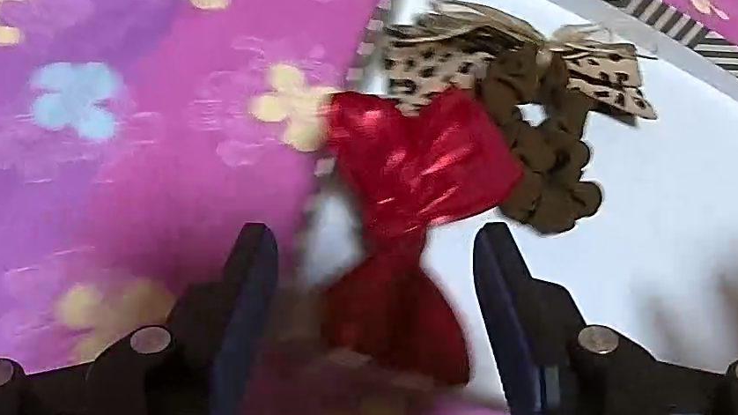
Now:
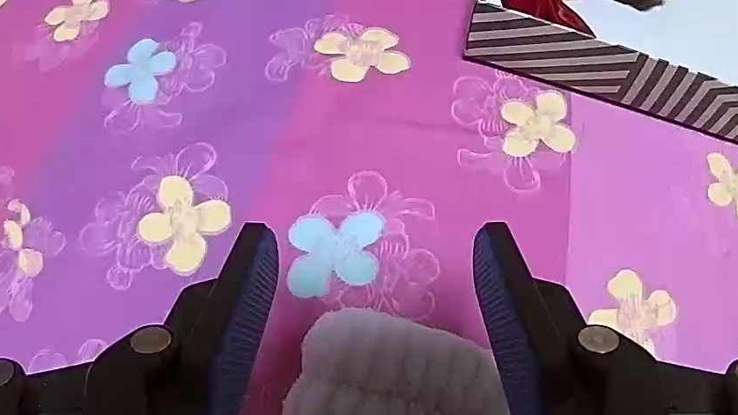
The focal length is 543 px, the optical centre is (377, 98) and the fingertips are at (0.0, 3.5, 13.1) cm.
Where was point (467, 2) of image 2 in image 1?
[284, 230]
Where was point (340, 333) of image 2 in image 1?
out of view
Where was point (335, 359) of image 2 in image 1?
out of view
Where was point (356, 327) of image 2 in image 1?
out of view
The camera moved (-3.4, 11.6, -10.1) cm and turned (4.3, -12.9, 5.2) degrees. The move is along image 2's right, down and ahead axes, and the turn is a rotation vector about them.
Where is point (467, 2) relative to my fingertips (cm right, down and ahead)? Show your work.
Match in image 1: (284, 230)
Lens distortion: small
Without the rotation = (284, 230) rotated by (-4.3, 12.9, -5.2) degrees = (421, 275)
Shift in y = 275 − 2 = 273 px
Pixels from centre = 275 − 98 = 177 px
Depth = (focal length × move down − pixels from centre × move ahead) ÷ shift = (543 × 11.6 − 177 × (-10.1)) ÷ 273 = (6298.8 − (-1787.7)) ÷ 273 = 8086.5 ÷ 273 = 29.6 cm
Right of the camera = (x − centre x) × depth ÷ focal length = (467 − 377) × 29.6 ÷ 543 = 4.9 cm
Down from the camera = (y − centre y) × depth ÷ focal length = (2 − 98) × 29.6 ÷ 543 = -5.2 cm
Offset = (right, down, depth) − fingertips = (4.9, -5.2, 29.6) − (0.0, 3.5, 13.1) = (4.9, -8.7, 16.5) cm
Would the fingertips close on that exact spot? no
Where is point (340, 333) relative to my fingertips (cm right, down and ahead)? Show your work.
Match in image 1: out of view, so can't triangulate
Estimated depth ≈ 15.0 cm
Right of the camera ≈ -1.1 cm
Down from the camera ≈ 7.0 cm
Offset = (right, down, depth) − fingertips = (-1.1, 7.0, 15.0) − (0.0, 3.5, 13.1) = (-1.1, 3.5, 1.9) cm
Would the fingertips close on that exact spot? no
